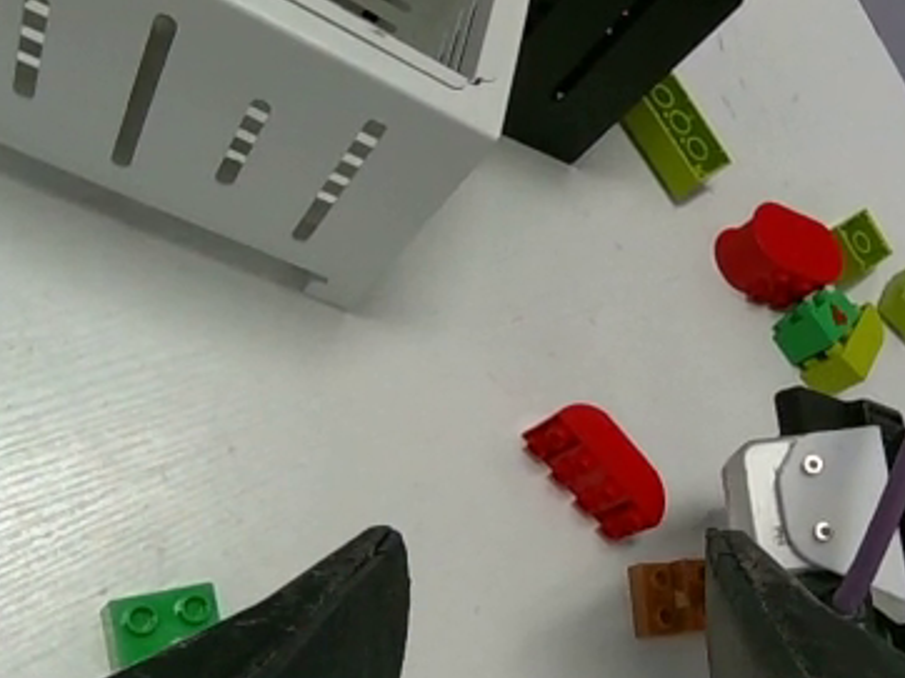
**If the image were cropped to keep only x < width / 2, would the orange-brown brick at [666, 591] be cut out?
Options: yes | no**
yes

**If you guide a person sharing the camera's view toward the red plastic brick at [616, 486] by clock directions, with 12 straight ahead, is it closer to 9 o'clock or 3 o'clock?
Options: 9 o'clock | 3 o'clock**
3 o'clock

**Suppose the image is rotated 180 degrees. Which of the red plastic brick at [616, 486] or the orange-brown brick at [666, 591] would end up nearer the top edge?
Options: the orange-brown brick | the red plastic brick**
the orange-brown brick

